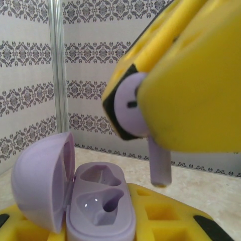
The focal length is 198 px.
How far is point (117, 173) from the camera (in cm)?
8.2
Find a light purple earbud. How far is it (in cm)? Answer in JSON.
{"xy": [135, 113], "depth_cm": 4.9}
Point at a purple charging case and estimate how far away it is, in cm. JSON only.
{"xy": [100, 208], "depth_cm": 6.4}
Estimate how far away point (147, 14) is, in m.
0.589
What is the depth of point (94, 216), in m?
0.061
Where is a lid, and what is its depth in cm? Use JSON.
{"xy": [40, 186], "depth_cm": 5.2}
